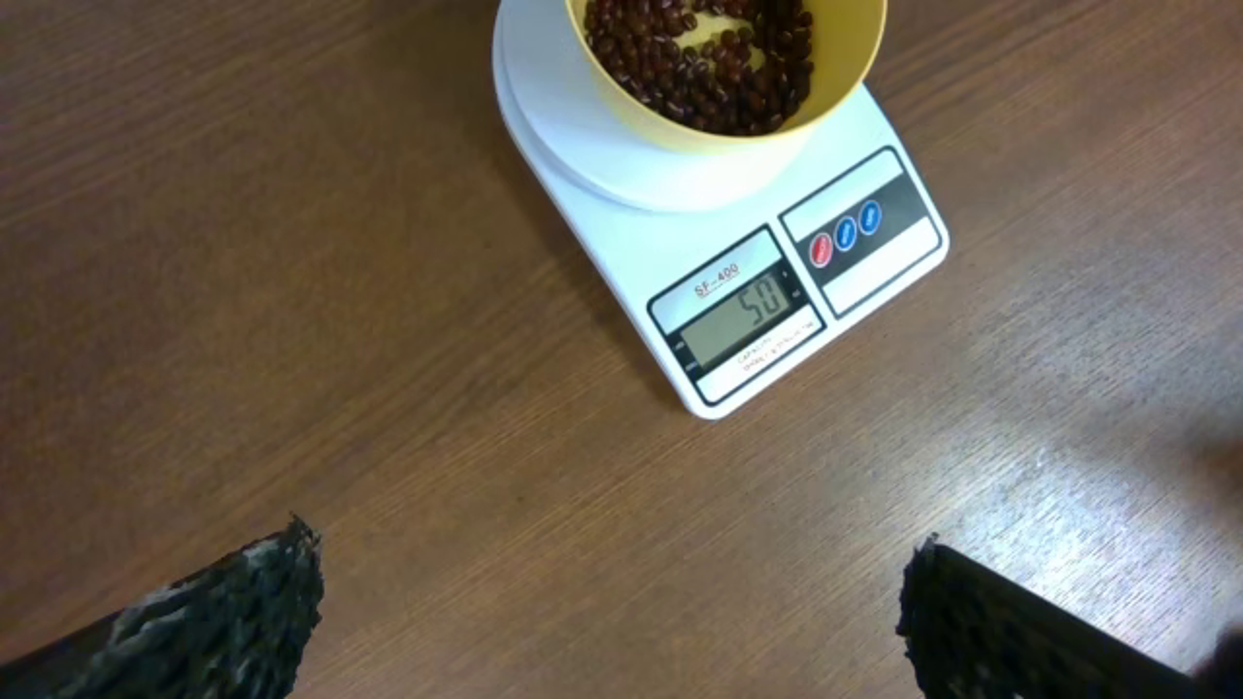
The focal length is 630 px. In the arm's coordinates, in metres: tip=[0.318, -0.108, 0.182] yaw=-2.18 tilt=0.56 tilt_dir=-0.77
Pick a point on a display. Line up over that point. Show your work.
Display: pixel (748, 311)
Going straight down, the gripper lands at: (575, 467)
Offset right in the image ~ 0.075 m
Offset up in the image ~ 0.071 m
Image right, in the arm's axes = (cos(yaw), sin(yaw)) = (cos(-2.18), sin(-2.18)) = (-0.572, -0.820)
Image up, in the arm's axes = (-sin(yaw), cos(yaw)) = (0.820, -0.572)
Move = offset right * image right + offset up * image up = 0.075 * (-0.572, -0.820) + 0.071 * (0.820, -0.572) = (0.015, -0.102) m
Target = tip + move = (0.318, -0.108) + (0.015, -0.102) = (0.333, -0.210) m
Length of the move = sqrt(0.015**2 + (-0.102)**2) = 0.103 m
Lined up to begin with (within 0.02 m)? 0.103 >= 0.02, so no
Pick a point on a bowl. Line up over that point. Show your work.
Bowl: pixel (847, 30)
Going straight down, the gripper lands at: (575, 467)
Offset right in the image ~ 0.098 m
Offset up in the image ~ 0.171 m
Image right, in the arm's axes = (cos(yaw), sin(yaw)) = (cos(-2.18), sin(-2.18)) = (-0.572, -0.820)
Image up, in the arm's axes = (-sin(yaw), cos(yaw)) = (0.820, -0.572)
Move = offset right * image right + offset up * image up = 0.098 * (-0.572, -0.820) + 0.171 * (0.820, -0.572) = (0.084, -0.178) m
Target = tip + move = (0.318, -0.108) + (0.084, -0.178) = (0.402, -0.286) m
Length of the move = sqrt(0.084**2 + (-0.178)**2) = 0.197 m
Lined up to begin with (within 0.02 m)? 0.197 >= 0.02, so no
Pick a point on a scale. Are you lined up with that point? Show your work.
Scale: pixel (752, 245)
Going straight down, the gripper lands at: (575, 467)
Offset right in the image ~ 0.077 m
Offset up in the image ~ 0.100 m
Image right, in the arm's axes = (cos(yaw), sin(yaw)) = (cos(-2.18), sin(-2.18)) = (-0.572, -0.820)
Image up, in the arm's axes = (-sin(yaw), cos(yaw)) = (0.820, -0.572)
Move = offset right * image right + offset up * image up = 0.077 * (-0.572, -0.820) + 0.100 * (0.820, -0.572) = (0.038, -0.120) m
Target = tip + move = (0.318, -0.108) + (0.038, -0.120) = (0.356, -0.228) m
Length of the move = sqrt(0.038**2 + (-0.120)**2) = 0.126 m
Lined up (within 0.02 m)? 0.126 >= 0.02, so no
